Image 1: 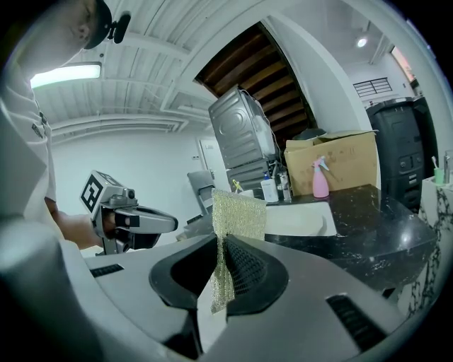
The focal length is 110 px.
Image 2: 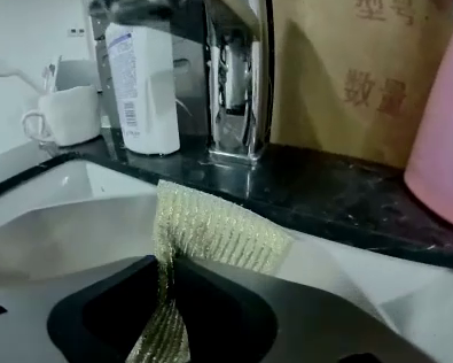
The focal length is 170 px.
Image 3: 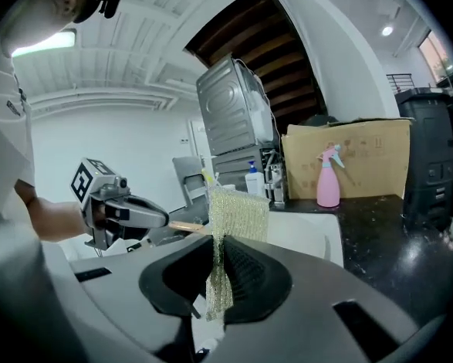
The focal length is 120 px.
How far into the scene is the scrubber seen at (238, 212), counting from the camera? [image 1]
roughly 117 mm
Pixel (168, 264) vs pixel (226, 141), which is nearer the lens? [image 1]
pixel (168, 264)
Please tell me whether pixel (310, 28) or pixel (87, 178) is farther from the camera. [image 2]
pixel (87, 178)
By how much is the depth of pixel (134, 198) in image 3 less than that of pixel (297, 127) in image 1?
1822 mm
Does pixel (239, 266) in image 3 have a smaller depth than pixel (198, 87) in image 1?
yes
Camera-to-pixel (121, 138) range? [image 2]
roughly 225 mm
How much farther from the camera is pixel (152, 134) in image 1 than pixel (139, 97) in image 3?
547 mm
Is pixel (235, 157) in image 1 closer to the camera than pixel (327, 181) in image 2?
no
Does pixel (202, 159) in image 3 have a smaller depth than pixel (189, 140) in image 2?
no
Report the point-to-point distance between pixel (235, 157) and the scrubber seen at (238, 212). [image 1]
roughly 1066 mm
